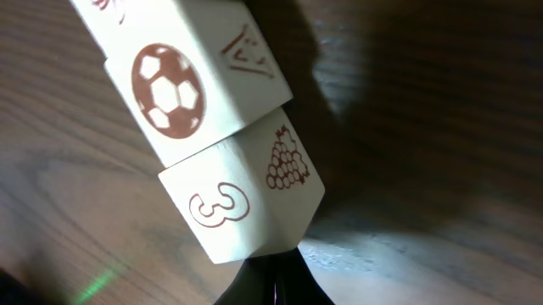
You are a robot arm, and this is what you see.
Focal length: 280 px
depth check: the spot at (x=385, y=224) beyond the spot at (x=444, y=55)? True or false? true
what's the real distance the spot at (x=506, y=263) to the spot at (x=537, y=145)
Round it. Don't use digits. three centimetres
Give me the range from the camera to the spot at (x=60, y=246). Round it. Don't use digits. twenty centimetres
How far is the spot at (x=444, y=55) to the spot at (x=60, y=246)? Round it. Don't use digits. twenty-five centimetres
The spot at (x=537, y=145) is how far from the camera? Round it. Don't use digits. six centimetres
